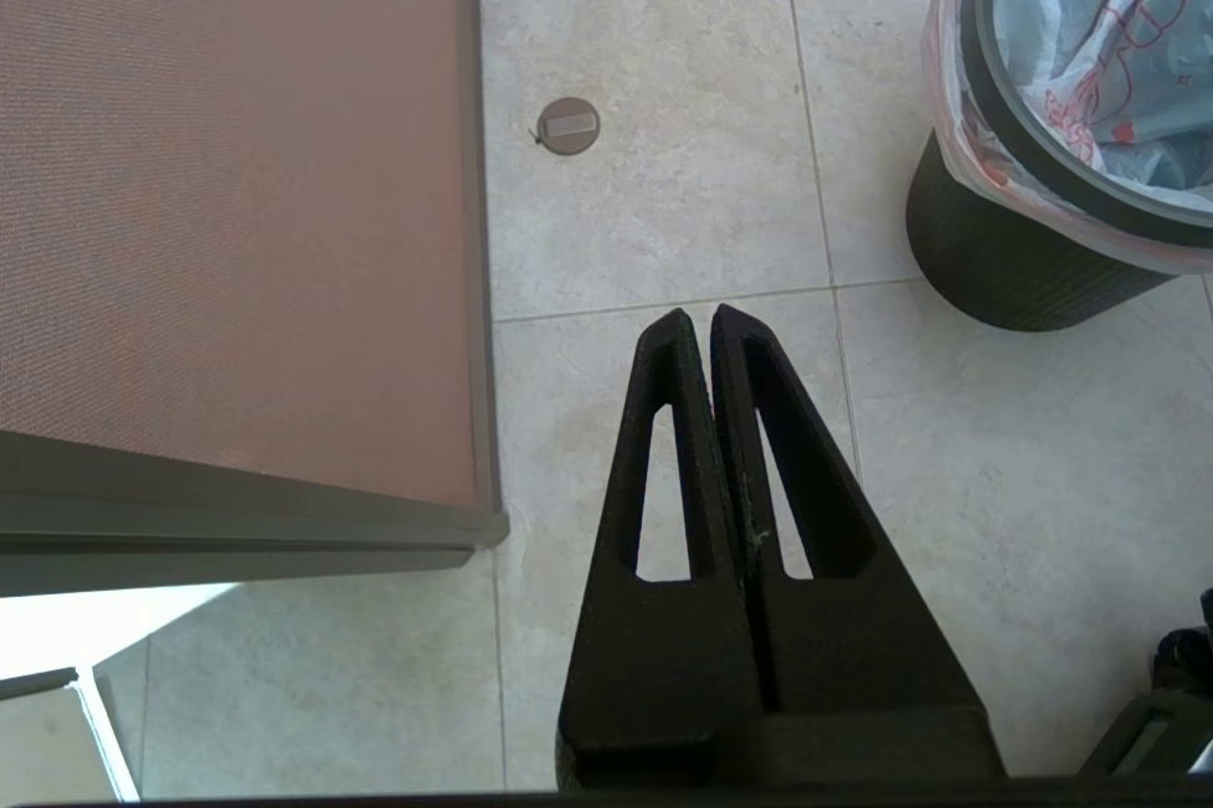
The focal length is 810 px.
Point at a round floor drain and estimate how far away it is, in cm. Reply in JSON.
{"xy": [568, 123], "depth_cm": 76.5}
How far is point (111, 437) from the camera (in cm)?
24.0
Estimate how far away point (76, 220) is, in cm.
23.7
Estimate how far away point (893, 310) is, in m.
0.695
